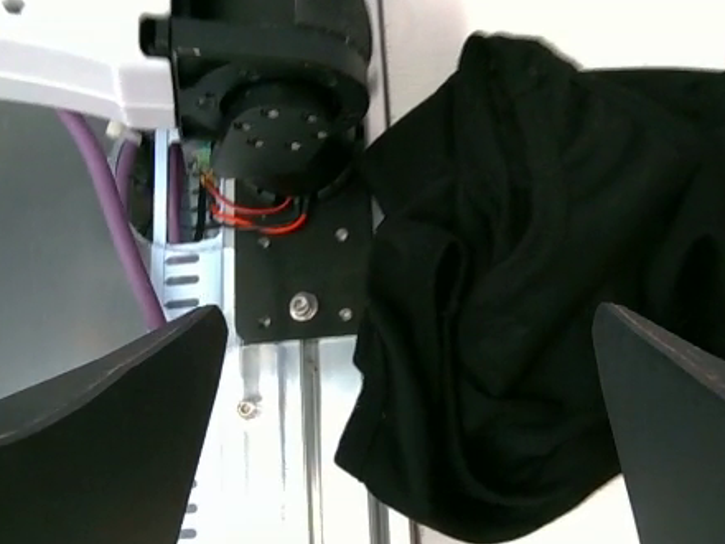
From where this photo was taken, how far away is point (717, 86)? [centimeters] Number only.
30.0
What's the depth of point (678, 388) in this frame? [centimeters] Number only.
10.2
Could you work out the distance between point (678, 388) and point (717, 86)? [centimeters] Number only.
25.8
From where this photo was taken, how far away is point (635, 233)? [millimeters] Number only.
258
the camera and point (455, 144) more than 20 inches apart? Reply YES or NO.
NO
